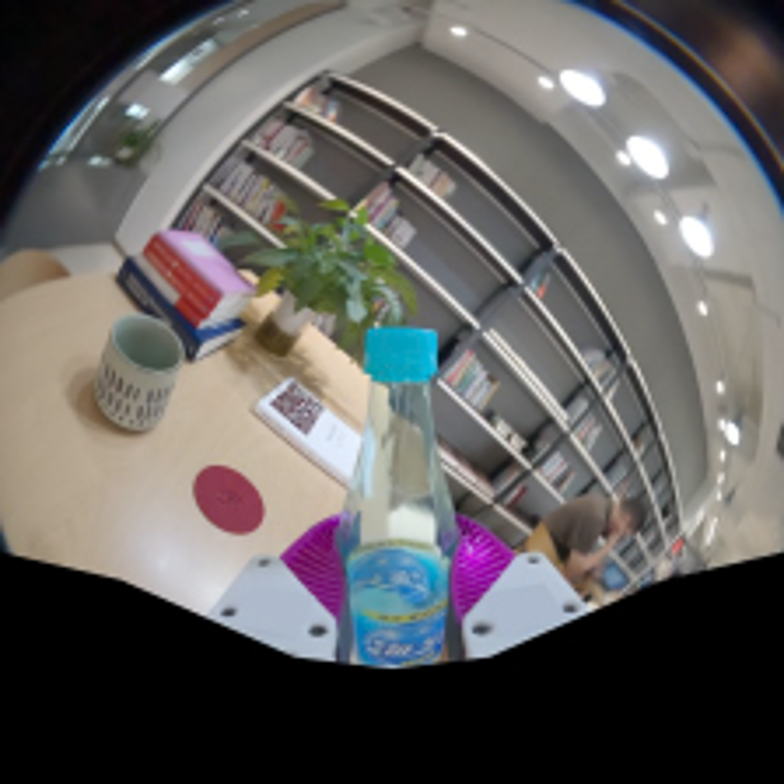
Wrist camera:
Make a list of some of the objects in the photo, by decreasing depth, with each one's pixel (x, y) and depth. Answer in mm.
- bookshelf: [572, 414], 2169 mm
- green potted plant: [334, 267], 517 mm
- book: [292, 411], 494 mm
- book: [197, 341], 379 mm
- book: [183, 260], 359 mm
- red round coaster: [225, 495], 283 mm

